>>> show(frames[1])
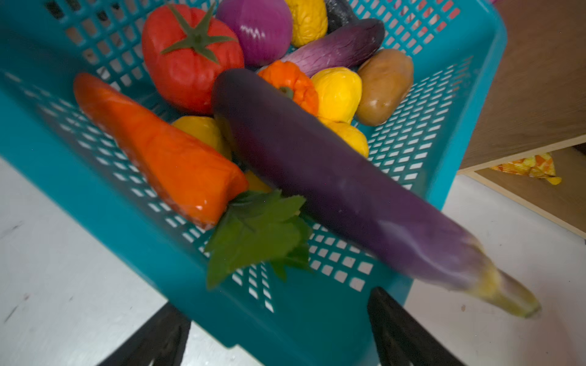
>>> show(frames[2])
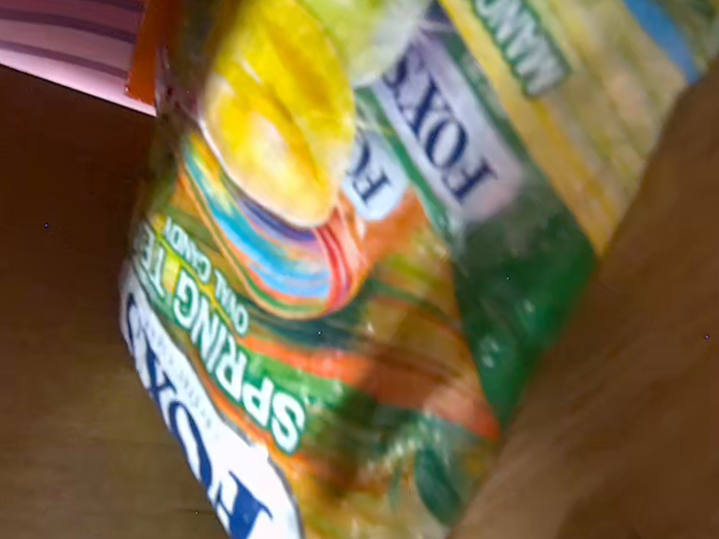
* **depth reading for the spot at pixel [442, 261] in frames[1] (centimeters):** 8
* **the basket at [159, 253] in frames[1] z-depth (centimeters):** 8
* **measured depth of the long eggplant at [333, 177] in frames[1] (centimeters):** 10
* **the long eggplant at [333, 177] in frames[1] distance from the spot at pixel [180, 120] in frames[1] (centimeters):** 11
